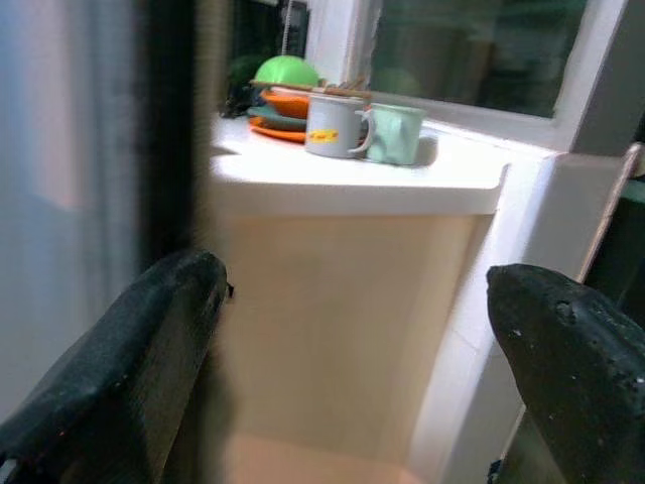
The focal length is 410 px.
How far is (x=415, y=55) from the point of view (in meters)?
0.91

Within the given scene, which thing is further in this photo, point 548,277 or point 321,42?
point 321,42

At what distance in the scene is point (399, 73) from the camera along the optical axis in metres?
0.94

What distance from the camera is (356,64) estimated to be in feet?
3.05

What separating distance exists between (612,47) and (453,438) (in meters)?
0.59

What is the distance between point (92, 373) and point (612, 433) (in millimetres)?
77

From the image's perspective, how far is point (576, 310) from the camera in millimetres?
69

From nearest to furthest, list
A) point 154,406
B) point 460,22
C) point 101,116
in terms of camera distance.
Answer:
point 154,406
point 101,116
point 460,22

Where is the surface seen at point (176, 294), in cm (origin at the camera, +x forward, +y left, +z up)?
(7.4, 2.6, -1.0)

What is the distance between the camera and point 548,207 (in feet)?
1.70

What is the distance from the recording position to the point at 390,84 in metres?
0.95

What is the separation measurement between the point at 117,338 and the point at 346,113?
1.710 feet

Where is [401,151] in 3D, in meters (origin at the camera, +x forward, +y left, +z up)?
(0.559, -0.108, 0.117)

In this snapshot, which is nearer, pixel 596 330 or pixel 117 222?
pixel 596 330

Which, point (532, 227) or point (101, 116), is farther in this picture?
point (532, 227)

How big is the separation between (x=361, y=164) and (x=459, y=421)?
1.451ft

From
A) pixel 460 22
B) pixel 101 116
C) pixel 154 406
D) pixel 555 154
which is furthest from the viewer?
pixel 460 22

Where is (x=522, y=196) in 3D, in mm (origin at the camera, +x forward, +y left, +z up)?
(527, -259, 53)

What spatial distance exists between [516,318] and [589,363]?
2.1 centimetres

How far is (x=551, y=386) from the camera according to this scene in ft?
0.25

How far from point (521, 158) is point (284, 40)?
607mm

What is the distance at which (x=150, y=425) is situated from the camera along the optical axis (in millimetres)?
65

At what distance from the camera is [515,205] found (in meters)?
0.53
